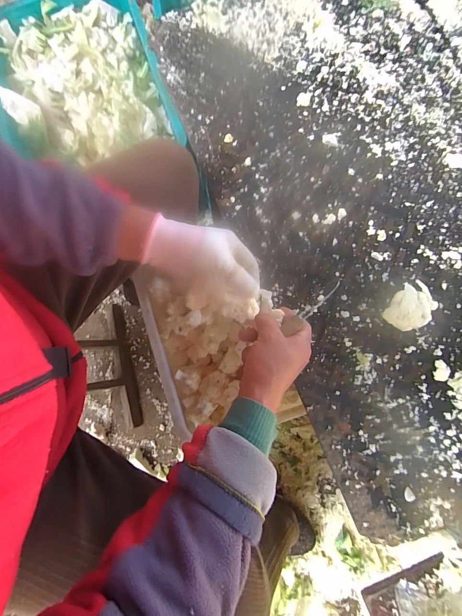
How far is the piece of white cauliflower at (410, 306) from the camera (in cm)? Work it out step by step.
Edges: (426, 286), (391, 325)
Actual span ≈ 6.9 cm
Span in the image = √((426 − 391)² + (325 − 286)²) = 52 px
Focal length ≈ 310 px
Distance from the camera = focal length × actual span ÷ span in the image = 310 × 6.9 ÷ 52 = 41.1 cm
